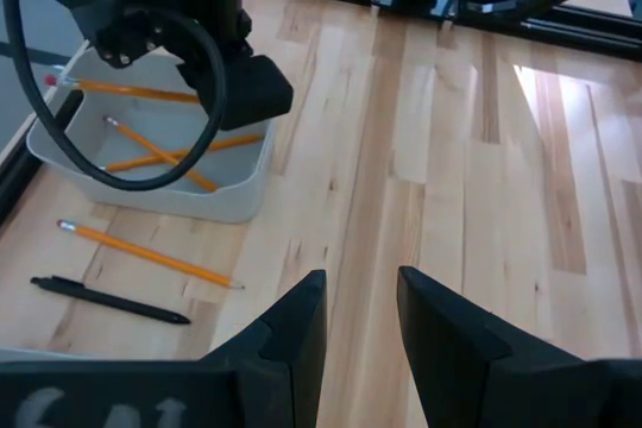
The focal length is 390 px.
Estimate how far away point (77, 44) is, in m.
1.60
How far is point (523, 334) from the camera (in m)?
0.07
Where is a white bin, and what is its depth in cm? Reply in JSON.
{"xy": [169, 123], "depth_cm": 43.3}
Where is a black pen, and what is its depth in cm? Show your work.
Pixel: (63, 285)
Endpoints: (34, 278), (190, 320)
Size in pixels = √((190 − 34)² + (320 − 278)²) = 162 px
Real size ≈ 14.4 cm
Distance = focal length × real size ÷ size in pixels = 390 × 14.4 ÷ 162 = 34.7 cm
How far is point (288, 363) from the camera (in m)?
0.06
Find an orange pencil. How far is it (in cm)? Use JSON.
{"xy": [119, 89], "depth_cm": 36.0}
